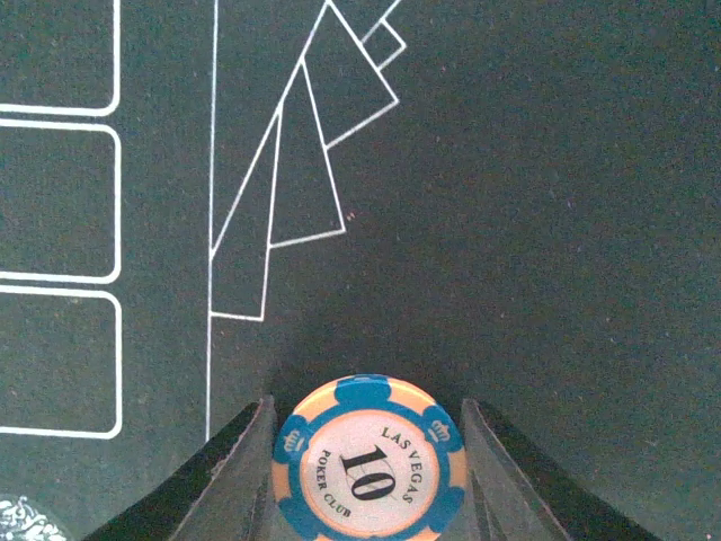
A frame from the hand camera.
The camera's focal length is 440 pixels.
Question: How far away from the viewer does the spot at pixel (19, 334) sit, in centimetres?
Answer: 9.6 cm

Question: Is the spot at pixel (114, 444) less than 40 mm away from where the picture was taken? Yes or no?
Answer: no

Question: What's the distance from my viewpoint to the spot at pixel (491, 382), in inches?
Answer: 3.8 in

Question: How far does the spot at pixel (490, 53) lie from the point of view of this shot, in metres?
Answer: 0.090 m

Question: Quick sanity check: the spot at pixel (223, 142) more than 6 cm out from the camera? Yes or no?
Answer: yes

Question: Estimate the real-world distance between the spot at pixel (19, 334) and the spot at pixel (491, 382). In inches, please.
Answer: 4.1 in

